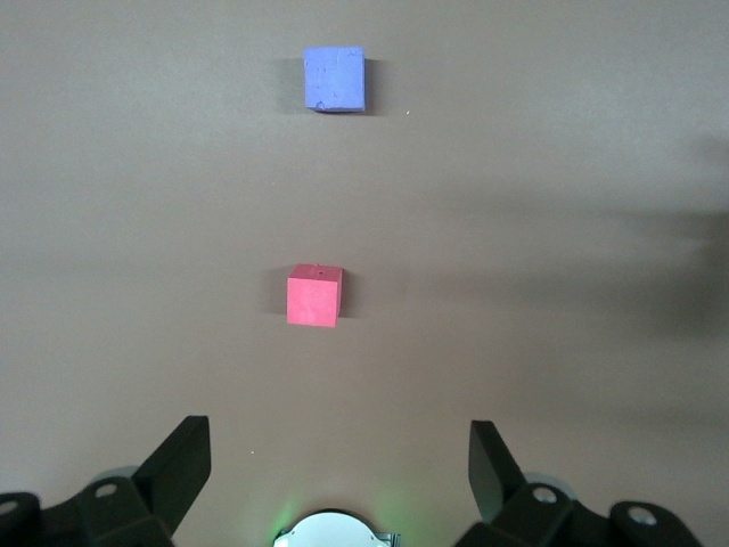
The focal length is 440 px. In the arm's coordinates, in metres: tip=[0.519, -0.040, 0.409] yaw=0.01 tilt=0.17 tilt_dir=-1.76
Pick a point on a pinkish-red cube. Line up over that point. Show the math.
Pinkish-red cube: at (314, 298)
Going straight down, the gripper lands at: (370, 243)
Offset right in the image ~ -0.066 m
Offset up in the image ~ -0.053 m
Image right, in the arm's axes = (cos(yaw), sin(yaw)) = (cos(0.01), sin(0.01)) = (1.000, 0.010)
Image up, in the arm's axes = (-sin(yaw), cos(yaw)) = (-0.010, 1.000)
Move = offset right * image right + offset up * image up = -0.066 * (1.000, 0.010) + (-0.053) * (-0.010, 1.000) = (-0.065, -0.054) m
Target = tip + move = (0.519, -0.040) + (-0.065, -0.054) = (0.454, -0.094) m
Distance to move = sqrt((-0.065)**2 + (-0.054)**2) = 0.085 m
Lined up before the move (within 0.02 m)? 0.085 >= 0.02, so no
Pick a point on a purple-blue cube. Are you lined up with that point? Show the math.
Purple-blue cube: at (335, 79)
Going straight down, the gripper lands at: (370, 243)
Offset right in the image ~ -0.030 m
Offset up in the image ~ 0.187 m
Image right, in the arm's axes = (cos(yaw), sin(yaw)) = (cos(0.01), sin(0.01)) = (1.000, 0.010)
Image up, in the arm's axes = (-sin(yaw), cos(yaw)) = (-0.010, 1.000)
Move = offset right * image right + offset up * image up = -0.030 * (1.000, 0.010) + 0.187 * (-0.010, 1.000) = (-0.032, 0.187) m
Target = tip + move = (0.519, -0.040) + (-0.032, 0.187) = (0.487, 0.147) m
Distance to move = sqrt((-0.032)**2 + 0.187**2) = 0.190 m
Lined up (within 0.02 m)? 0.190 >= 0.02, so no
